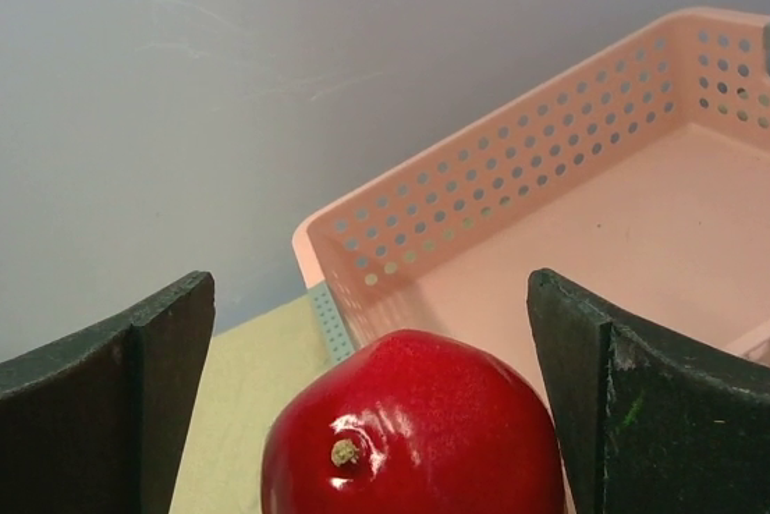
State the distance between the gripper fingertips and the round red apple.
A. 2.2 inches
B. 3.1 inches
A
